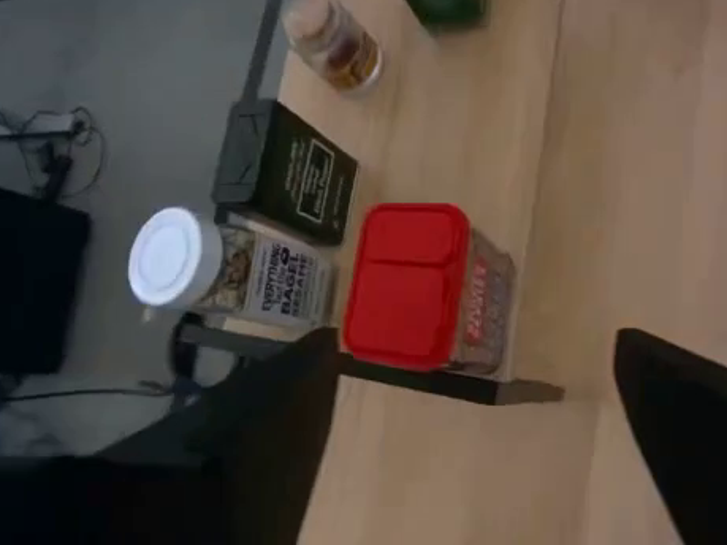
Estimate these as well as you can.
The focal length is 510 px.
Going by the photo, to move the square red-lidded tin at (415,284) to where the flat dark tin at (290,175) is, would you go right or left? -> left
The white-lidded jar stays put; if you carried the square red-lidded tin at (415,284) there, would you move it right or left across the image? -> left
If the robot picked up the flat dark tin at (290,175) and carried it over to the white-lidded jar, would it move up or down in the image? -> down
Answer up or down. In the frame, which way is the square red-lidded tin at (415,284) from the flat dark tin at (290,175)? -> down
